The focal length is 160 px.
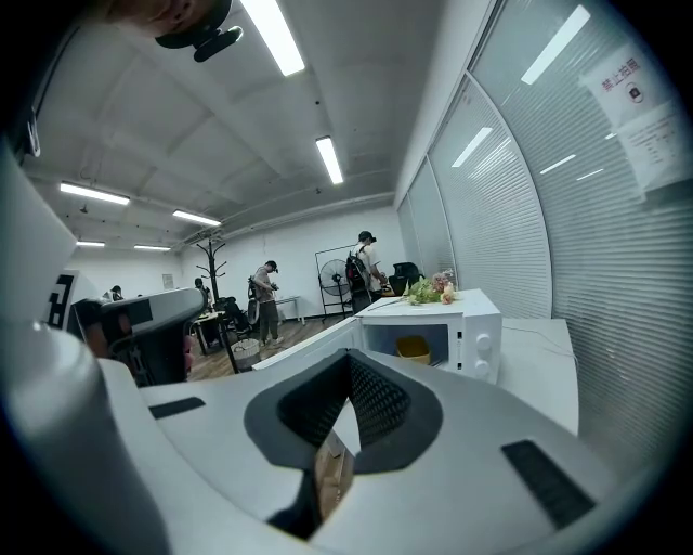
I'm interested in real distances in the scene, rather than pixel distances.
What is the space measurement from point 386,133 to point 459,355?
4.09m

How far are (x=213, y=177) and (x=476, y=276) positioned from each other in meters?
5.66

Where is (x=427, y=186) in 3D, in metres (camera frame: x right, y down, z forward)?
(1.169, -1.282, 2.102)

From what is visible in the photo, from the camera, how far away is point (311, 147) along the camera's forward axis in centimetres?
312.7

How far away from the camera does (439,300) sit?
56.6 centimetres

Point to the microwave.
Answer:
(439,324)

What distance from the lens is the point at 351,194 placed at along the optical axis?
4264 mm

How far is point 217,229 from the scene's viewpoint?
4.77m

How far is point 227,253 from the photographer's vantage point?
526.7 cm

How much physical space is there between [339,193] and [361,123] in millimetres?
1972

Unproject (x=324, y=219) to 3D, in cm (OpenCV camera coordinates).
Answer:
(-69.2, -163.5, 471.7)

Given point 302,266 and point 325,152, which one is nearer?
point 325,152

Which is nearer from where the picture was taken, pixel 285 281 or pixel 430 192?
pixel 430 192

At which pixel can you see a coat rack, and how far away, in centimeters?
(211, 260), 163.4 centimeters

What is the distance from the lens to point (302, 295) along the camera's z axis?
486.4 cm

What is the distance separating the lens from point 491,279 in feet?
4.02

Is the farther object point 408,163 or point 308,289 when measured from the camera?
point 308,289

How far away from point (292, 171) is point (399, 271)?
12.668 feet

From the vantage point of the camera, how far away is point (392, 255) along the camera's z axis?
4.42 metres

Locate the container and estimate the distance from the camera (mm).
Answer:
[412,348], 685 mm
